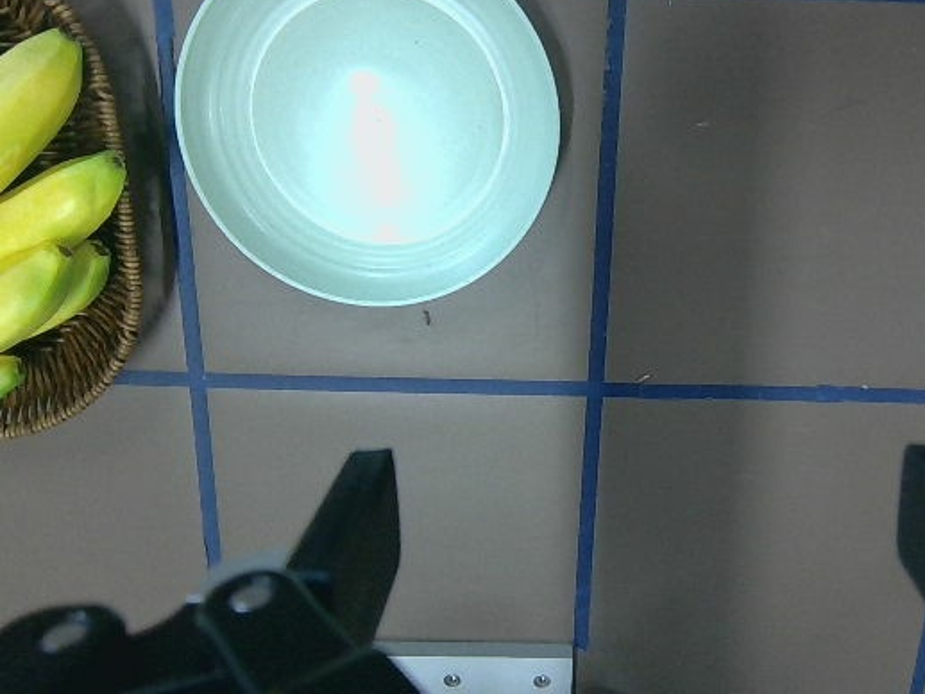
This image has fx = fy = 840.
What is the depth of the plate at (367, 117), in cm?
43.0
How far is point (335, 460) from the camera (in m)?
0.515
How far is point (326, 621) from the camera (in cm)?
9.6
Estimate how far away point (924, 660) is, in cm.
57.8
